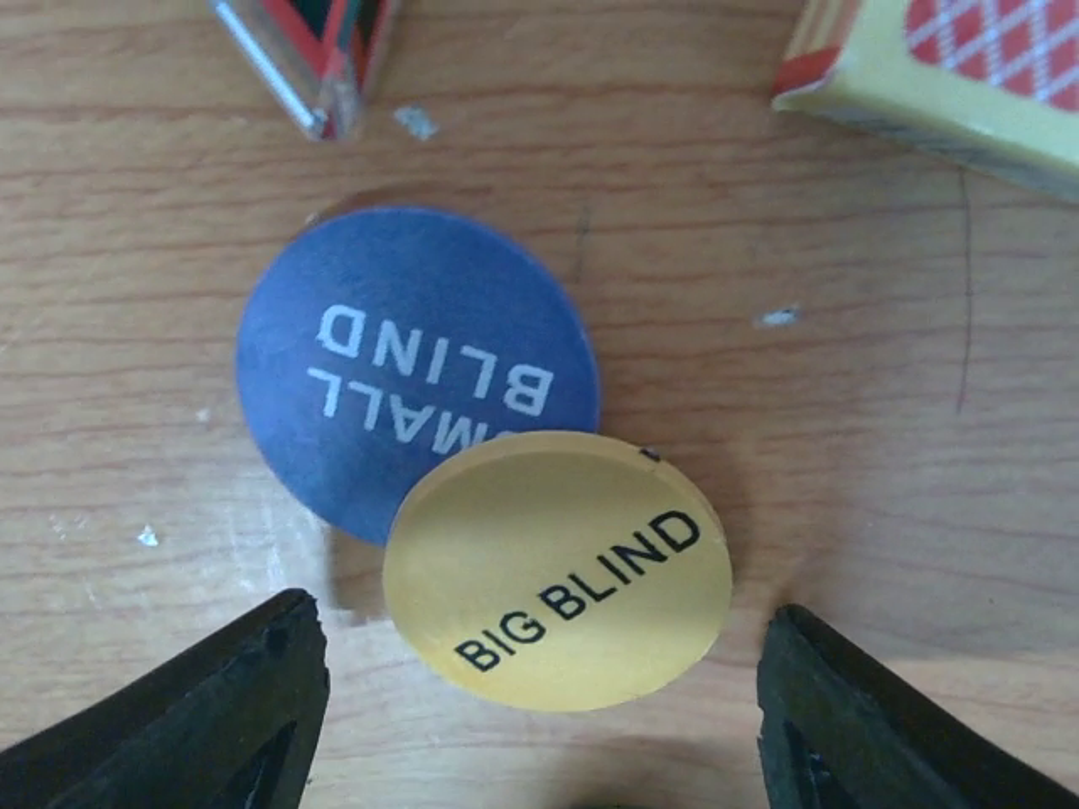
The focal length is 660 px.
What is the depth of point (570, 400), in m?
0.081
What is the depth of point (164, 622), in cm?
10.8
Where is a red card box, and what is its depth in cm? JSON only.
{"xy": [961, 68], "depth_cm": 5.0}
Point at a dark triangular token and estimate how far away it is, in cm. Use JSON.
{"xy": [312, 49], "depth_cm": 6.9}
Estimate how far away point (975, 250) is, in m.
0.073
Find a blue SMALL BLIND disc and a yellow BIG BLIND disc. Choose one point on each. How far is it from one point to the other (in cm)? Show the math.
Blue SMALL BLIND disc: pixel (403, 356), depth ≈ 8.2 cm
Yellow BIG BLIND disc: pixel (558, 563), depth ≈ 8.7 cm
Gap across the image ≈ 3.3 cm
Depth gap = 8.7 - 8.2 = 0.5 cm
Total distance = √(gap across the image² + depth gap²) = √(3.3² + 0.5²) = 3.3 cm
